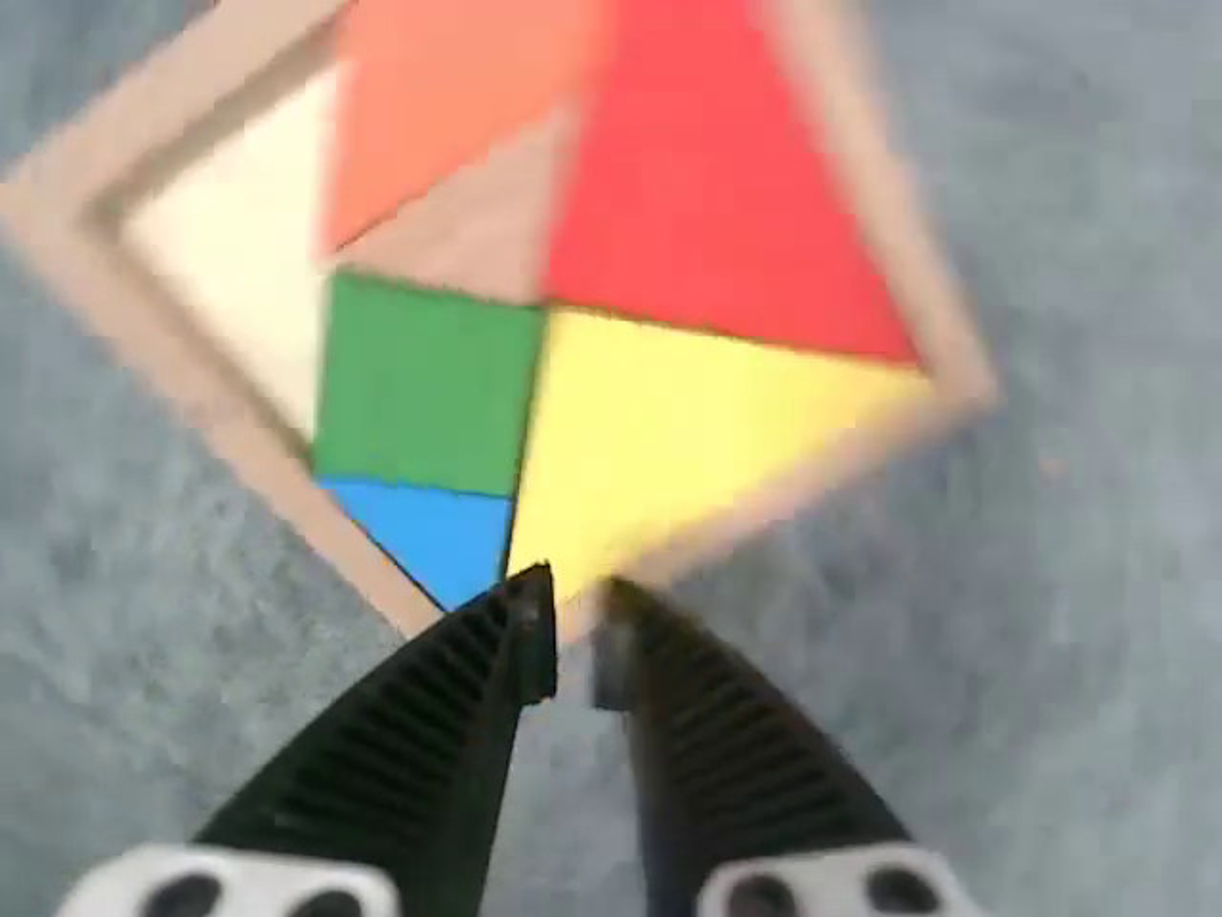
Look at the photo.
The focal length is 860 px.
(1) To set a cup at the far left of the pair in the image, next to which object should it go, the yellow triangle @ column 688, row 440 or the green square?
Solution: The green square
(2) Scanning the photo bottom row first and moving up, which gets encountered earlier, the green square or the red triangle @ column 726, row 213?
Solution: The green square
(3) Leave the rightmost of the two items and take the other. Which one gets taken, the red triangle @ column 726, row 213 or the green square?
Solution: The green square
